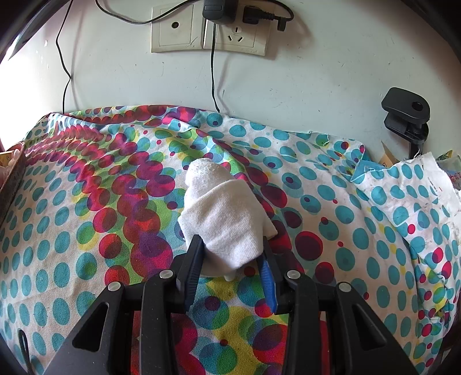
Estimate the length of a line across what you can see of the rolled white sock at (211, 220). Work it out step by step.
True span ≈ 5.4 cm
Edges: (184, 237), (254, 195)
Span in pixels = sqrt((254 - 184)^2 + (237 - 195)^2) = 82 px
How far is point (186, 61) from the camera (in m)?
0.20
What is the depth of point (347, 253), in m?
0.14
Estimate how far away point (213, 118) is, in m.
0.25
